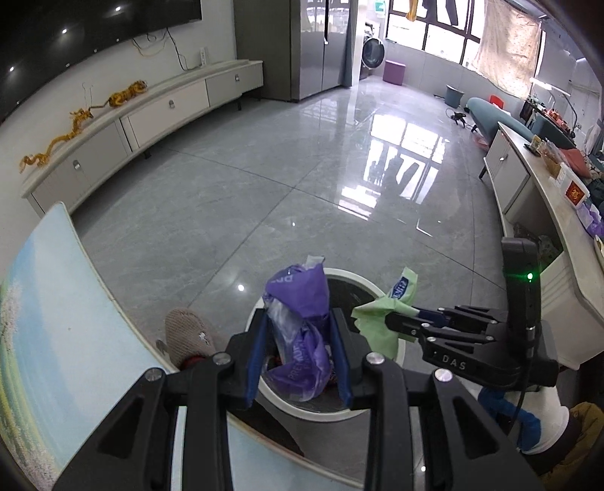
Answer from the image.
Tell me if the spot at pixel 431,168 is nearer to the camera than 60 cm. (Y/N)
N

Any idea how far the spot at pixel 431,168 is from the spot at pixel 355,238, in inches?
Straight line: 30.8 in.

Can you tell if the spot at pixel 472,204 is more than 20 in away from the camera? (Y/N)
Y

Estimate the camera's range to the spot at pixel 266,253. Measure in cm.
It's about 74.5 cm away.

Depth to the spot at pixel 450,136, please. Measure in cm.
Maybe 147.5 cm.

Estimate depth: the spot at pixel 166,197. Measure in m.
I'd say 0.907 m.

